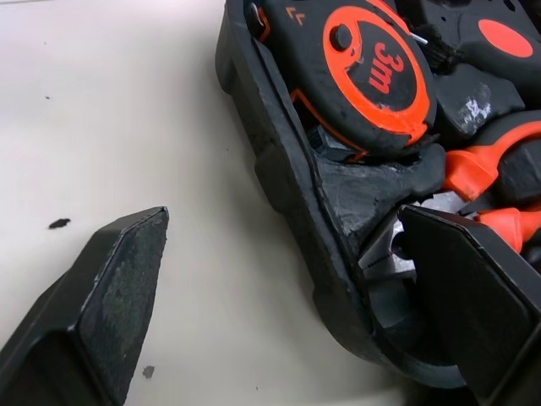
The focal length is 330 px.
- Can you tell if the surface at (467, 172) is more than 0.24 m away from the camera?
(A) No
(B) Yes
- A
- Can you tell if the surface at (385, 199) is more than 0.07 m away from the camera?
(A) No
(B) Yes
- B
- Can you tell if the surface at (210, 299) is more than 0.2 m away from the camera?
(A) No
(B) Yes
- A
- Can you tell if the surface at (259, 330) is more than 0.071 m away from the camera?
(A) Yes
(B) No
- A
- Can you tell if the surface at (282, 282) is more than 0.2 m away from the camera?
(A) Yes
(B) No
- B
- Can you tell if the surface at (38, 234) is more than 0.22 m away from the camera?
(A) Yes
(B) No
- B
